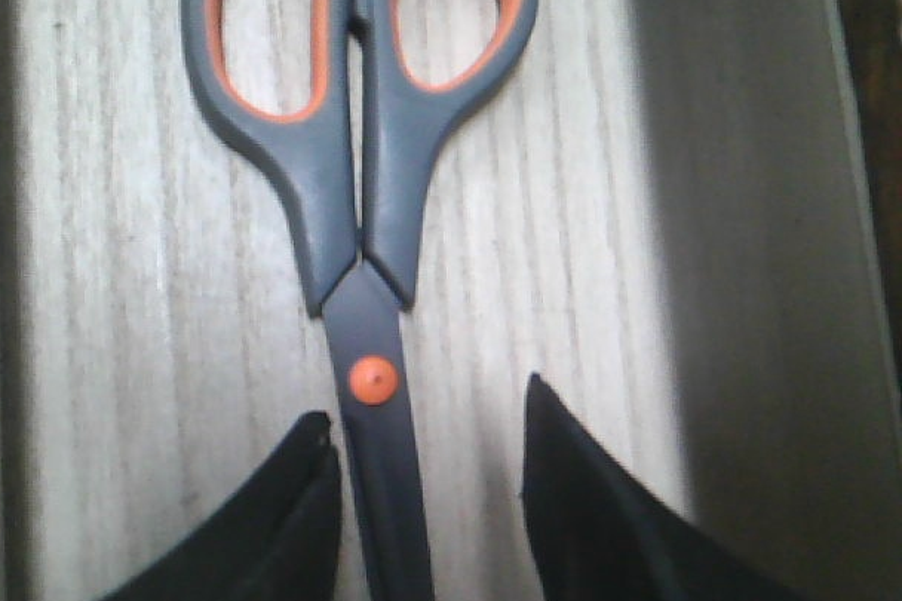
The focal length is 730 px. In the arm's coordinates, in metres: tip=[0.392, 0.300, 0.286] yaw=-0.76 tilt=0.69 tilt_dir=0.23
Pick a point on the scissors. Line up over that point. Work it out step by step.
Scissors: pixel (356, 264)
Spot straight below the gripper: (370, 453)
Offset right in the image ≈ -0.003 m
Offset up in the image ≈ 0.038 m
Image right, in the arm's axes = (cos(yaw), sin(yaw)) = (cos(-0.76), sin(-0.76)) = (0.725, -0.689)
Image up, in the arm's axes = (-sin(yaw), cos(yaw)) = (0.689, 0.725)
Move = offset right × image right + offset up × image up = -0.003 × (0.725, -0.689) + 0.038 × (0.689, 0.725) = (0.024, 0.030) m
Target = tip + move = (0.392, 0.300) + (0.024, 0.030) = (0.416, 0.330) m
Length of the move = √(0.024² + 0.030²) = 0.038 m
Lined up to begin with (within 0.02 m)? 0.038 ≥ 0.02, so no
